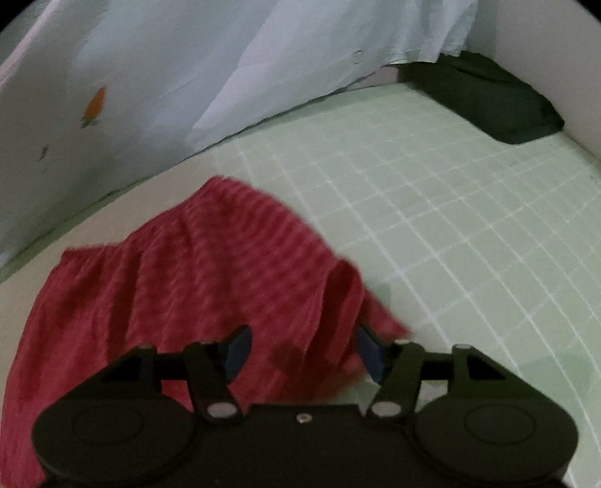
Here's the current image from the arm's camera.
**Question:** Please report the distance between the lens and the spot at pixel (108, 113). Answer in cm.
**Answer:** 29.3 cm

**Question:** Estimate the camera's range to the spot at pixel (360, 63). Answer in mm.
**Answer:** 397 mm

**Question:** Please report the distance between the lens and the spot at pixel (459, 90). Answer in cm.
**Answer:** 37.0 cm

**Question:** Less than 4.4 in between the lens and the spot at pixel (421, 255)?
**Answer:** No

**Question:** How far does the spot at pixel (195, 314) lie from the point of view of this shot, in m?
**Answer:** 0.213 m

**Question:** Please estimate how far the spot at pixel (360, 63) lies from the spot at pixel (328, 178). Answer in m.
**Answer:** 0.278 m

